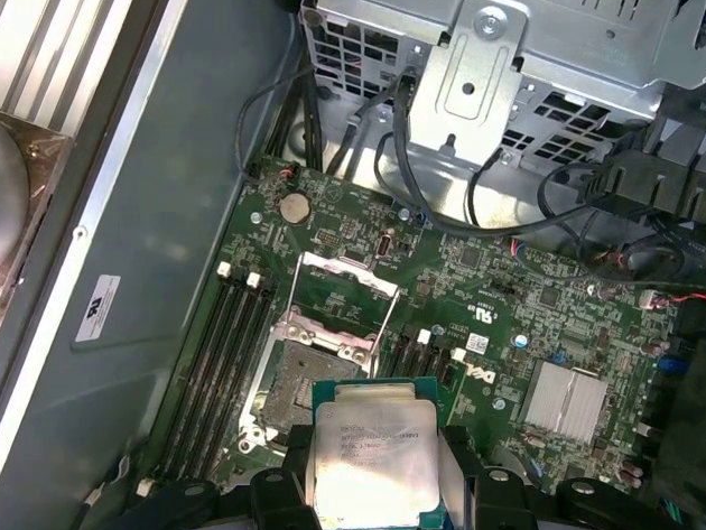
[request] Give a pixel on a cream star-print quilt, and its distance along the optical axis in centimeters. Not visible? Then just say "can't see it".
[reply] can't see it
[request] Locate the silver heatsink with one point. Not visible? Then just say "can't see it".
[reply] (568, 397)
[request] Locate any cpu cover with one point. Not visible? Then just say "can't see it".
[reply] (346, 294)
